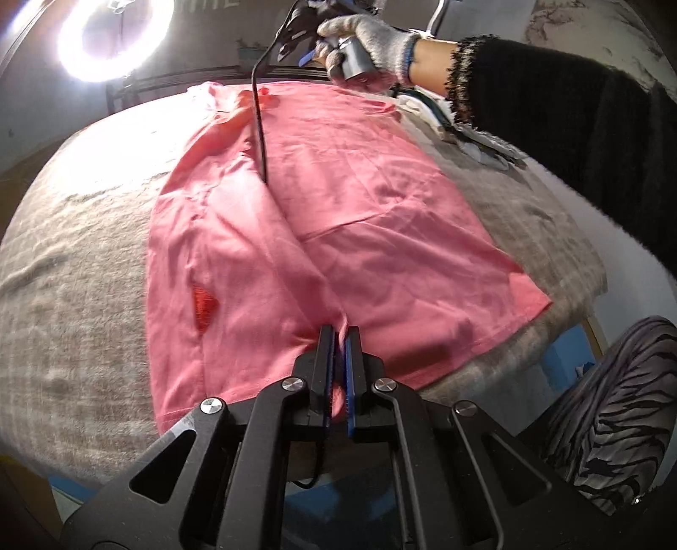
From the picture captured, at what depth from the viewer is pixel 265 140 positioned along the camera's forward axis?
267 mm

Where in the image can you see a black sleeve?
[550,105]

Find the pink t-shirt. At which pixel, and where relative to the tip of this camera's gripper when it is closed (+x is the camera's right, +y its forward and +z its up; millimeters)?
[338,203], offset (0, 89, 91)

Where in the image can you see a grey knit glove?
(372, 38)

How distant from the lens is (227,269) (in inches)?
6.11

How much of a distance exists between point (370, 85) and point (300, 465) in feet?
1.057

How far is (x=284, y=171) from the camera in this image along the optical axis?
9.33 inches

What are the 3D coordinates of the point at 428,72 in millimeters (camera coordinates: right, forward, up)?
(81, 178, 179)

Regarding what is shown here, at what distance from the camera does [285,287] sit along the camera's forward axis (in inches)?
5.85

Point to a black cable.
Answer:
(259, 127)

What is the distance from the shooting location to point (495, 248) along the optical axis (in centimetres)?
21.7

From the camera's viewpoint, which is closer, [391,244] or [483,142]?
[391,244]

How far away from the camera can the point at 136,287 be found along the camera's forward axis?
153 mm

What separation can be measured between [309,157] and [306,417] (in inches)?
9.91

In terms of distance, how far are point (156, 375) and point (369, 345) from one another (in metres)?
0.131

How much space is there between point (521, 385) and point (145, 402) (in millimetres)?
735

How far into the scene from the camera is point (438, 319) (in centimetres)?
17.0

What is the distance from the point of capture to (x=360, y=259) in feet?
0.609

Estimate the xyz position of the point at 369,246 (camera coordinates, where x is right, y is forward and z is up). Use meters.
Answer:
(0.022, 0.194, 0.018)

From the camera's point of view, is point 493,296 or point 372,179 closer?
point 493,296

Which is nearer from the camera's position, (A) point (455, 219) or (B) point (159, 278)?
(B) point (159, 278)
